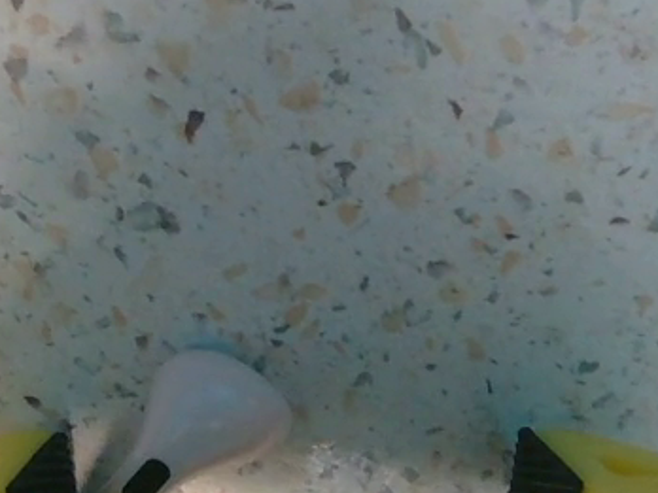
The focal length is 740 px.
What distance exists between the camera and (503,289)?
9.1cm

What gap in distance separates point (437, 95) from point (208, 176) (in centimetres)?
2.7

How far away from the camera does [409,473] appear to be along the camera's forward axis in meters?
0.098

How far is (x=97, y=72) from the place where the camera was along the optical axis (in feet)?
0.257

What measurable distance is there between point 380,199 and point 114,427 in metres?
0.044

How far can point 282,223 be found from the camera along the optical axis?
8.6 cm

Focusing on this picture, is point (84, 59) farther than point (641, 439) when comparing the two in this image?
No

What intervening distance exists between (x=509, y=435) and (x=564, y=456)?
0.59 inches

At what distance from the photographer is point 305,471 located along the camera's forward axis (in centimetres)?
9.7

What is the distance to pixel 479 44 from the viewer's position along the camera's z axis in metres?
0.081

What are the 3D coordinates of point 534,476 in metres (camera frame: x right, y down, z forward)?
(0.024, 0.027, 0.090)

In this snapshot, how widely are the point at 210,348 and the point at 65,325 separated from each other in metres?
0.018

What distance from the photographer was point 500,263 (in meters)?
0.090

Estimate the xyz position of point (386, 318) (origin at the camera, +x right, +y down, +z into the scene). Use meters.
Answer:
(0.007, 0.009, 0.091)

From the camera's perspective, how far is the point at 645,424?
9.8cm

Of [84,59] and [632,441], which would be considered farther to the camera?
[632,441]

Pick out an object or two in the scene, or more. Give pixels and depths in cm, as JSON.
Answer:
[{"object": "pale pink earbud", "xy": [180, 427], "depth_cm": 8.1}]
